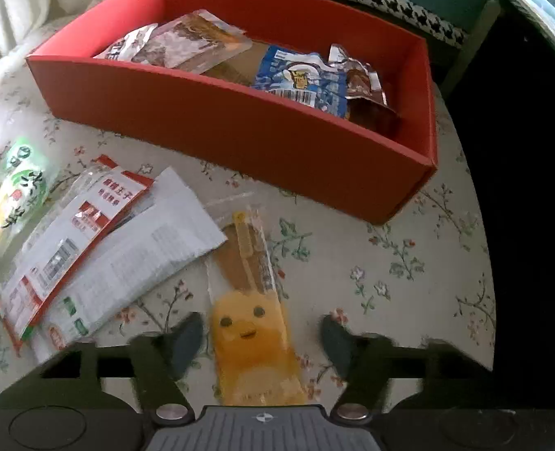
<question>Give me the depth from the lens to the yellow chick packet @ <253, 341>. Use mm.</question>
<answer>about 147 mm</answer>
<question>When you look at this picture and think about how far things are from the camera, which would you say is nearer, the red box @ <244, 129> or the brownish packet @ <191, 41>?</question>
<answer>the red box</answer>
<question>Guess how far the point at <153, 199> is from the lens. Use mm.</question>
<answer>about 167 mm</answer>
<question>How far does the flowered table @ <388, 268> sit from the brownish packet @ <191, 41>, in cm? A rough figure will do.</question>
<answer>about 23 cm</answer>
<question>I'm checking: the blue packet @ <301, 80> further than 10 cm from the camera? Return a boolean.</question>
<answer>true</answer>
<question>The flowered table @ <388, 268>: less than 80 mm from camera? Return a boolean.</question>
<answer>false</answer>
